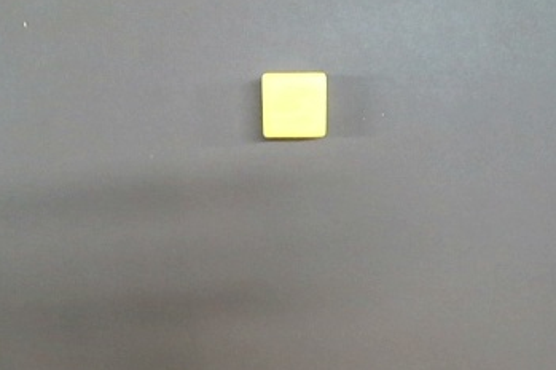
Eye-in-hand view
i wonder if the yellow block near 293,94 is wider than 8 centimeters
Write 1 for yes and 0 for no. 0
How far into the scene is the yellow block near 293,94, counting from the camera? 489 millimeters.
